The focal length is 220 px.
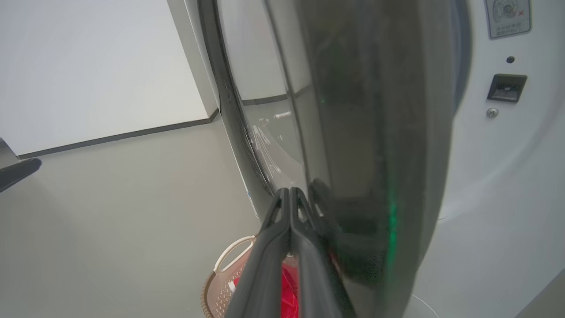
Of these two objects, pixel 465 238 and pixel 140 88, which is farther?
pixel 140 88

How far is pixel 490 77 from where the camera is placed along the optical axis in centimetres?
17.1

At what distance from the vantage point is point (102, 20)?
1.074m

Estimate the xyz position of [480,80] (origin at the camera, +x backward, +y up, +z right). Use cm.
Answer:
(-17.7, 6.9, 16.5)

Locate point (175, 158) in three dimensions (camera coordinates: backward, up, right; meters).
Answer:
(-1.107, 0.014, -0.569)

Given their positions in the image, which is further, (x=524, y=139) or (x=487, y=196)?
(x=487, y=196)

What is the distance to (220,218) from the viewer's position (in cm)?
71.1

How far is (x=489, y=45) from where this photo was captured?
0.162 meters

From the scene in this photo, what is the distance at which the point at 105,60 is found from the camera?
3.852 feet

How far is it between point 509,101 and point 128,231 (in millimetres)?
943

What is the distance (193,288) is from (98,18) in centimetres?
142.6

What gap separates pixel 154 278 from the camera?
21.69 inches

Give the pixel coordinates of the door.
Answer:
(375, 133)

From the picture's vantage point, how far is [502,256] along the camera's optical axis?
0.212 m

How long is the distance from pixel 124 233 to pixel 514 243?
0.929m

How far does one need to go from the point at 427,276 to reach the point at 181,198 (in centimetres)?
79.7

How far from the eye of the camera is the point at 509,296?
22.4 centimetres

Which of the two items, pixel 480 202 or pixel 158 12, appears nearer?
pixel 480 202
